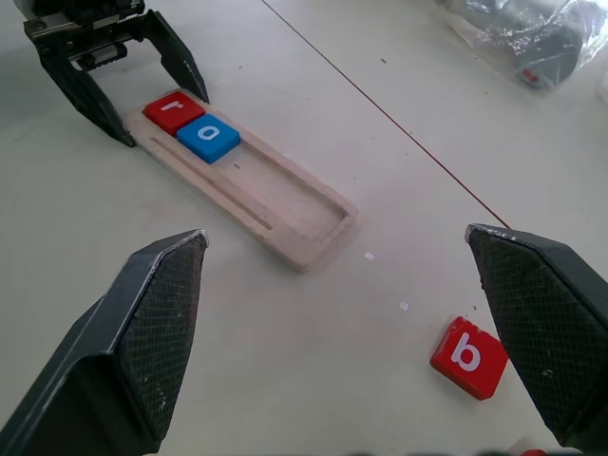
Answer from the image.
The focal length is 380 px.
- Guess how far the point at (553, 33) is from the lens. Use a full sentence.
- The depth of the point at (553, 33) is 35.4 centimeters.
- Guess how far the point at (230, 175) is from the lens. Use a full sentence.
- The depth of the point at (230, 175) is 24.6 centimeters.
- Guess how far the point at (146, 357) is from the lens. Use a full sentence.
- The depth of the point at (146, 357) is 6.5 centimeters.
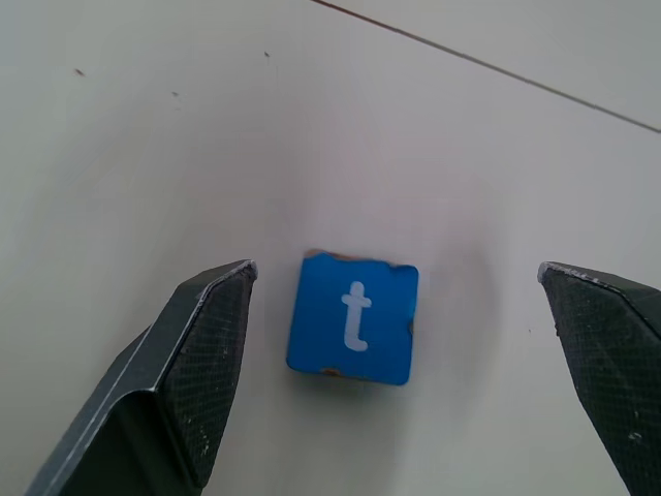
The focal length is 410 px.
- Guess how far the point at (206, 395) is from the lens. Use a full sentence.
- The depth of the point at (206, 395) is 6.9 centimeters.
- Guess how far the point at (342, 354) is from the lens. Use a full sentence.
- The depth of the point at (342, 354) is 9.8 centimeters.
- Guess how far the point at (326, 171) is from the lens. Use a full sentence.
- The depth of the point at (326, 171) is 12.2 centimeters.
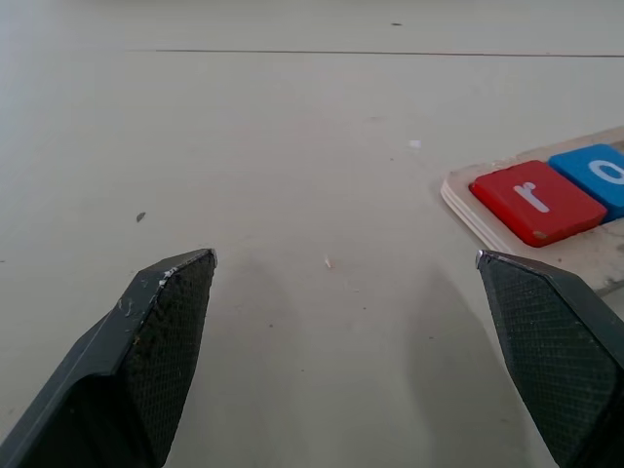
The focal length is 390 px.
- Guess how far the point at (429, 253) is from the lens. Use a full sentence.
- The depth of the point at (429, 253) is 12.2 centimeters.
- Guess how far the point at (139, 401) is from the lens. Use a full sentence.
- The depth of the point at (139, 401) is 6.1 centimeters.
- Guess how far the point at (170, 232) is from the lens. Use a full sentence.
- The depth of the point at (170, 232) is 12.2 centimeters.
